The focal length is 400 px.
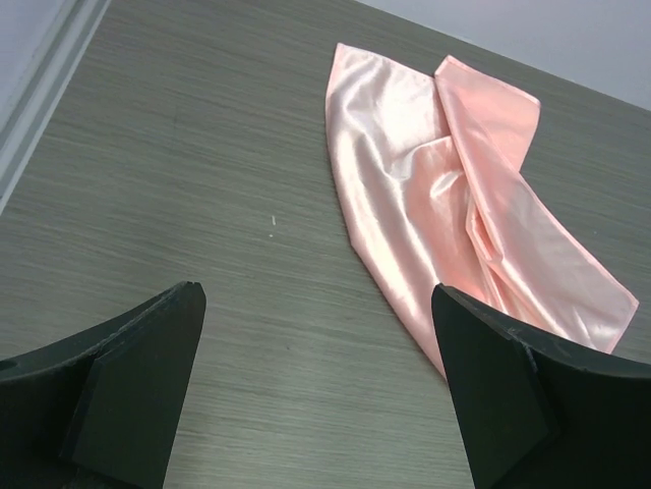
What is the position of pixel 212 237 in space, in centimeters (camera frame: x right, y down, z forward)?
(-11.5, -0.9, 40.2)

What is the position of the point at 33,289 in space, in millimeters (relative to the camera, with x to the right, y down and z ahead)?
(-257, 38, 346)

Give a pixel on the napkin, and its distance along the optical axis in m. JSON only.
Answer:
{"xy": [458, 204], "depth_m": 0.497}

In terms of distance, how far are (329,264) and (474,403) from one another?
0.318 m

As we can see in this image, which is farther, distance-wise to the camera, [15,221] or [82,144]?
[82,144]

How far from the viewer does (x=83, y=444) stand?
0.248 feet

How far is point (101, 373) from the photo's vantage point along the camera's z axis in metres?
0.081

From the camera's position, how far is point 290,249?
42.0 cm

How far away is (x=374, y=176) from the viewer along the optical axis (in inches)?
17.50

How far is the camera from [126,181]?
39.9cm

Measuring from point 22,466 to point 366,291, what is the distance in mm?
374

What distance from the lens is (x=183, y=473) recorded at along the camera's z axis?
0.330m

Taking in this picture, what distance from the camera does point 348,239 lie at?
44.1 cm

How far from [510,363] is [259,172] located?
38.3 centimetres

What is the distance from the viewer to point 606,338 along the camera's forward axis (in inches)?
19.20

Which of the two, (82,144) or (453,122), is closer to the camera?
(82,144)

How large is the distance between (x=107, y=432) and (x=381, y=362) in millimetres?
347

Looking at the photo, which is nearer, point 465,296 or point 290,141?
point 465,296
